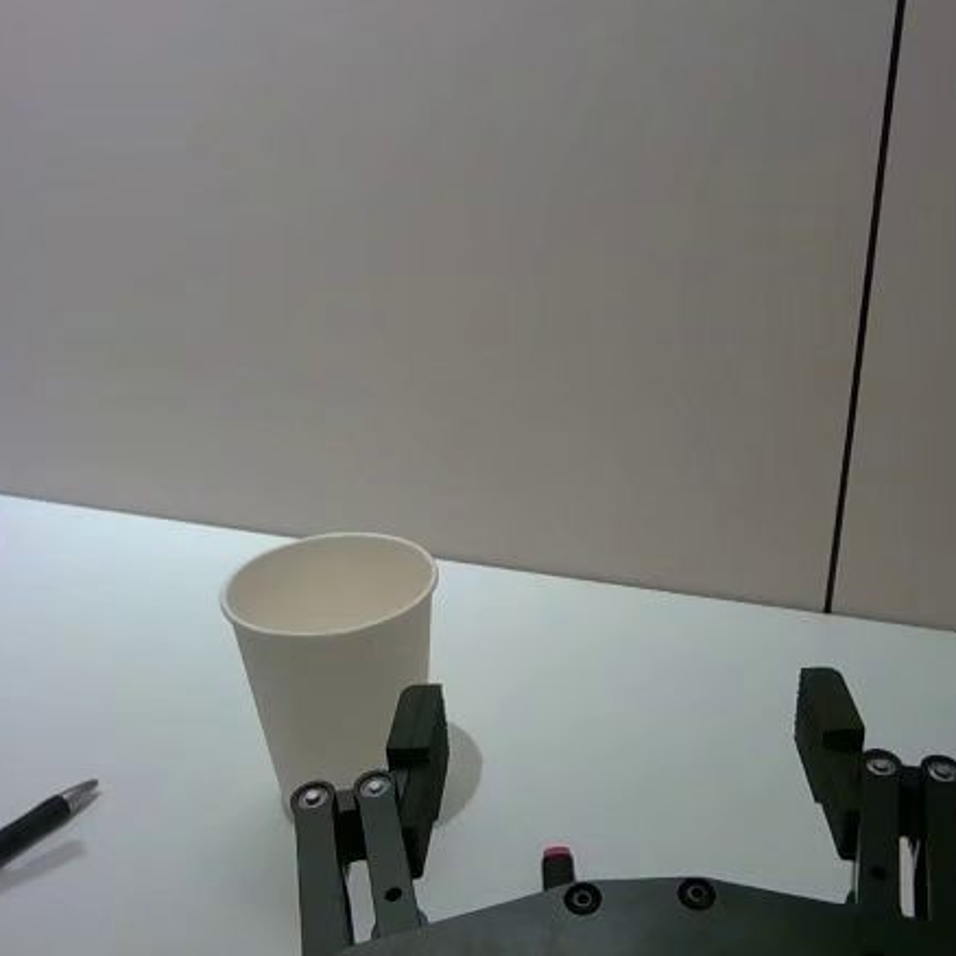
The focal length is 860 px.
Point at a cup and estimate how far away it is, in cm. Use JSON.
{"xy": [326, 612], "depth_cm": 40.4}
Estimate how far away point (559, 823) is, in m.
0.390
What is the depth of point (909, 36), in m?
0.431
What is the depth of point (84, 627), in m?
0.527
